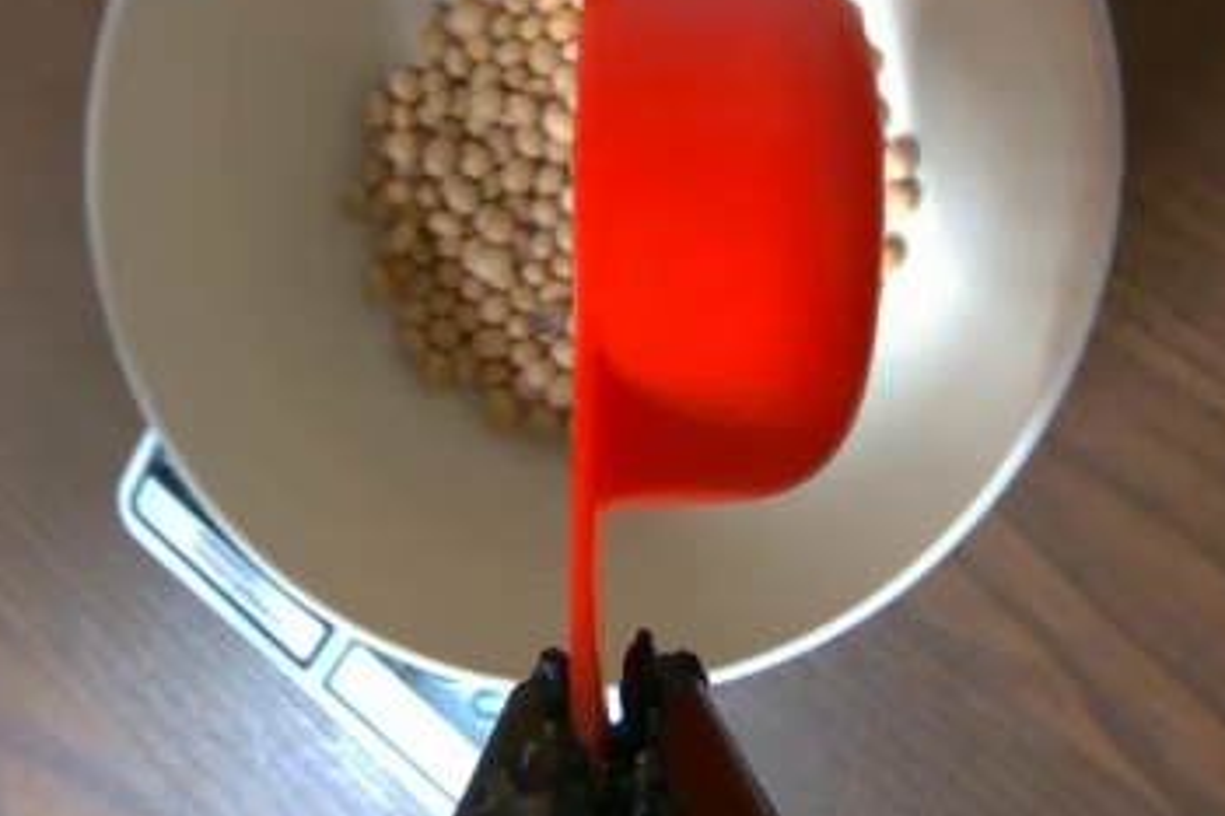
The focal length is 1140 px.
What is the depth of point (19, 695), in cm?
34.6
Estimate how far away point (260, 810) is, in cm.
32.4
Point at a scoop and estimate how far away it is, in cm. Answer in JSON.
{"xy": [729, 92], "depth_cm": 9.1}
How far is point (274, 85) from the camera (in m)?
0.22
